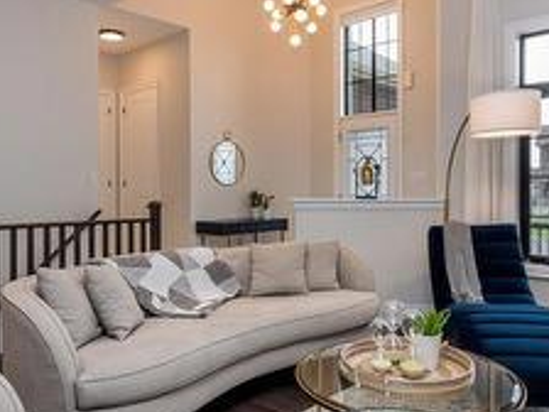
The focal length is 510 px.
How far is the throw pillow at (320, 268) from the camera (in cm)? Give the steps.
Edges: (322, 240), (322, 290)
Real size ~ 35.8 cm
Apparent size = 290 - 240 = 50 px
Depth = focal length * real size / apparent size = 510 * 35.8 / 50 = 365.2 cm
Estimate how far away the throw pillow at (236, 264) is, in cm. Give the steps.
Edges: (219, 247), (246, 291)
Real size ~ 36.0 cm
Apparent size = sqrt((246 - 219)**2 + (291 - 247)**2) = 52 px
Depth = focal length * real size / apparent size = 510 * 36.0 / 52 = 353.1 cm
